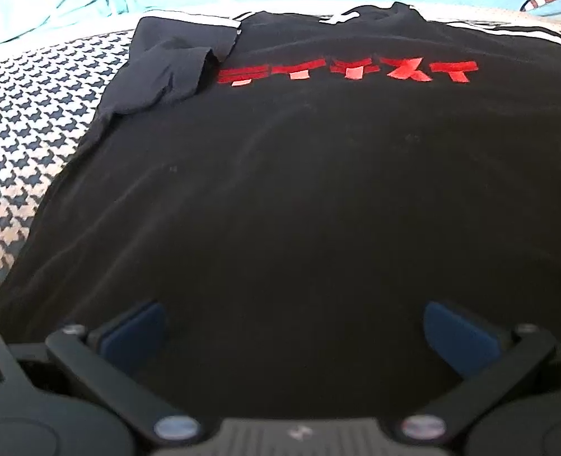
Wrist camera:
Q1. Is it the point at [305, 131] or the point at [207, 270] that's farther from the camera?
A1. point at [305, 131]

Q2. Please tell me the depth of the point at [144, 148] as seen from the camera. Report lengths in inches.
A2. 10

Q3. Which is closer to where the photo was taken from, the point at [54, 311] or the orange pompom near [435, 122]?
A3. not visible

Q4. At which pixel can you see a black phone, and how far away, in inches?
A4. not found

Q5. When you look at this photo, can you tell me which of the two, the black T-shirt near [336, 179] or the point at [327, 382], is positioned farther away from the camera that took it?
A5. black T-shirt near [336, 179]

